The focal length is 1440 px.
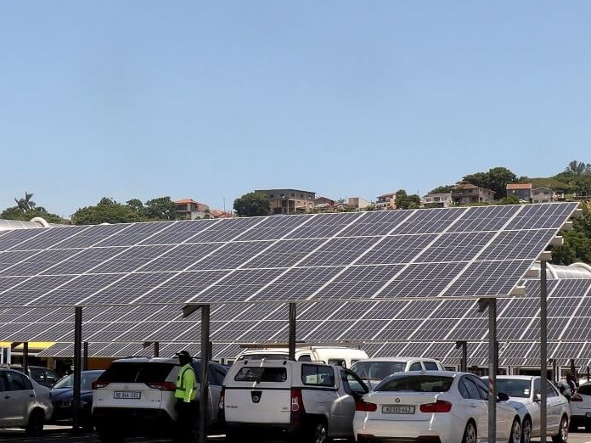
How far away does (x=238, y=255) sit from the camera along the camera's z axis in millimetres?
31860

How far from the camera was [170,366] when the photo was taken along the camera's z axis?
27.2 metres

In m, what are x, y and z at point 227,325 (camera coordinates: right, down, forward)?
(-1.70, 2.63, 36.42)

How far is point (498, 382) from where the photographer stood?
34.3 m

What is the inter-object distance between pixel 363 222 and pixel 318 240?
1.85 m

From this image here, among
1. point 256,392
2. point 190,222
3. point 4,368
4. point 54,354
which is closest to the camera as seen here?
point 256,392

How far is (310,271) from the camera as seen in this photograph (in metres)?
29.4

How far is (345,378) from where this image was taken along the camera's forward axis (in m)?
27.8

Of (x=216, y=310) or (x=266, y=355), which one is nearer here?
(x=266, y=355)

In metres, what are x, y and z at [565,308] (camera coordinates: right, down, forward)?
(10.53, 3.43, 58.18)

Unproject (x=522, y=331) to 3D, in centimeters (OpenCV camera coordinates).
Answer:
(863, 422, 5656)

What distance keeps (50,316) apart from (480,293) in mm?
15775

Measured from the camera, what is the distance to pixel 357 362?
36.1 meters

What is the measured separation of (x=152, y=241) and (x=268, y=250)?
411cm

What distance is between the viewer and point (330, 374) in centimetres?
2691

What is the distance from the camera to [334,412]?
26308mm

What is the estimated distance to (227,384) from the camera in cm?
2634

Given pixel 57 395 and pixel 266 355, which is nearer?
pixel 266 355

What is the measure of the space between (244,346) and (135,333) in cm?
312

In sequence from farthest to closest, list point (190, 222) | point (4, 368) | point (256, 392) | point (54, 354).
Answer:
point (54, 354)
point (190, 222)
point (4, 368)
point (256, 392)

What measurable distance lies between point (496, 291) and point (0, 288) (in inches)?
446

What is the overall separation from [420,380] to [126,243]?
1175cm

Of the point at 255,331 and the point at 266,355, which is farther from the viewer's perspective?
the point at 255,331
